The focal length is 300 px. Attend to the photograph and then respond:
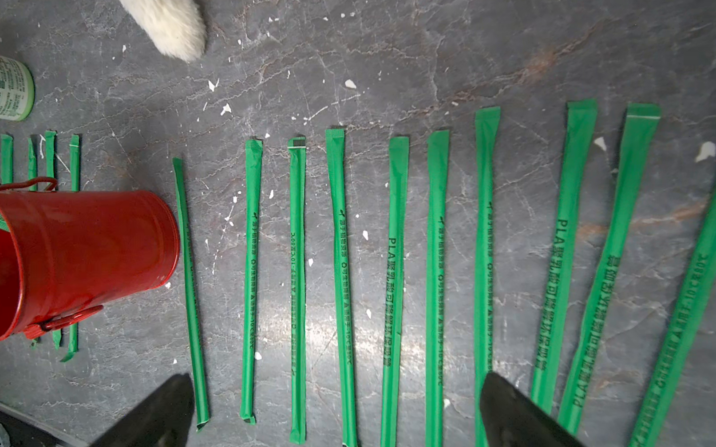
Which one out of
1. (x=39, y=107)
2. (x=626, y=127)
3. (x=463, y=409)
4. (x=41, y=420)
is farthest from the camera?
(x=41, y=420)

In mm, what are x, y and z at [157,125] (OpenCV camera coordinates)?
(-189, -86, 268)

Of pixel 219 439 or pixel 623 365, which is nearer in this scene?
pixel 623 365

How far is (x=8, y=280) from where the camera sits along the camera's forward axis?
213 mm

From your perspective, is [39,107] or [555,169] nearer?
[555,169]

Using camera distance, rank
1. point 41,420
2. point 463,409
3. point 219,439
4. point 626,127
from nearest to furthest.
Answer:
1. point 626,127
2. point 463,409
3. point 219,439
4. point 41,420

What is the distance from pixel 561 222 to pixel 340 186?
0.144 metres

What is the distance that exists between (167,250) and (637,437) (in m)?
0.360

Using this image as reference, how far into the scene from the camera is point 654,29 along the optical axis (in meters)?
0.173

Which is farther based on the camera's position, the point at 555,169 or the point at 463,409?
the point at 463,409

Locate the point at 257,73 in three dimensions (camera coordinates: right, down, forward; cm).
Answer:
(-8.3, -11.5, 23.7)

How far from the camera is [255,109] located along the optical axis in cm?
24.0

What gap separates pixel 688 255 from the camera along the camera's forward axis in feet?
0.586

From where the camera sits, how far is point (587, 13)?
17.9 centimetres

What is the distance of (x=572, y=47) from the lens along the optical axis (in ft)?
0.600

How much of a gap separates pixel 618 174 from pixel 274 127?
23.0 cm

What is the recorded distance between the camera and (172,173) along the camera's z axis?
268 millimetres

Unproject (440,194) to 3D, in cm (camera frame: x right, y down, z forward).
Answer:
(5.5, -1.9, 20.7)

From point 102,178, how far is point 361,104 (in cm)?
28.1

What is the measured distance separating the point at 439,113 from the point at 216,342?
0.861 feet

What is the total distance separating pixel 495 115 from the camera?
0.195m

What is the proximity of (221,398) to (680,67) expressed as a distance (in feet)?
1.300

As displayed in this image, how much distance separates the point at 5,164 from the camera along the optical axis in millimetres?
331
